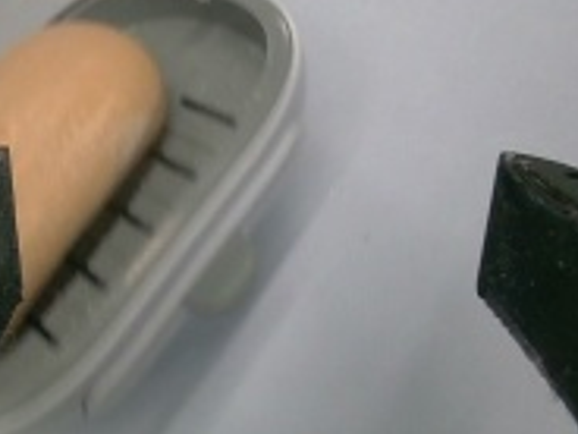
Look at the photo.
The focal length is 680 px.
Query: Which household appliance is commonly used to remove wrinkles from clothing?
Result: A clothes iron.
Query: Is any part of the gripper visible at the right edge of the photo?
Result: Yes, it is.
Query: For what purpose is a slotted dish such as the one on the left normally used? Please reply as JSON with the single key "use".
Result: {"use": "holding a bar of soap and letting water drain away"}
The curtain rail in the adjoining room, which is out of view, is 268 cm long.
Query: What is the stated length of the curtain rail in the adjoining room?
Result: The curtain rail is 268 cm long.
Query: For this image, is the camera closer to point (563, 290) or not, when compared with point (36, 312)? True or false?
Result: true
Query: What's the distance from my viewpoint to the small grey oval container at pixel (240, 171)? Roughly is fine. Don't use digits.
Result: seventeen centimetres
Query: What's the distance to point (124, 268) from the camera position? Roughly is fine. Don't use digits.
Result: sixteen centimetres
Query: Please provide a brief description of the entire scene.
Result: A grey, rounded dish with dark slots in its base rests on a pale surface and holds a smooth, tan, rounded object. Dark gripper fingers are visible at the left and right edges of the photo. The image is somewhat blurred.
